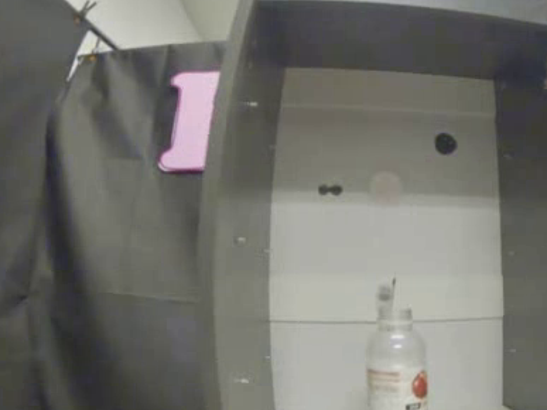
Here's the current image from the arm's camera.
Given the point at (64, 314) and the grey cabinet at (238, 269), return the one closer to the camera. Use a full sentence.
Comparing the point at (64, 314) with the grey cabinet at (238, 269), the nearer to the camera is the grey cabinet at (238, 269).
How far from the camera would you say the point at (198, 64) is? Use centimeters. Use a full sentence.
The z-distance from the camera to the point at (198, 64) is 130 centimeters.
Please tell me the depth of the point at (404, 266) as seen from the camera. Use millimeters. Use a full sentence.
The point at (404, 266) is at a depth of 655 millimeters.
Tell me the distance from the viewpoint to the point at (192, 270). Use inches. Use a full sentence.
The estimated depth of the point at (192, 270) from the camera is 41 inches.
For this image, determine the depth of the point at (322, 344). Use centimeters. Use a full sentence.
The point at (322, 344) appears at a camera distance of 65 centimeters.
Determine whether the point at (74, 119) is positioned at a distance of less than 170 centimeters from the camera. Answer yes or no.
Yes.
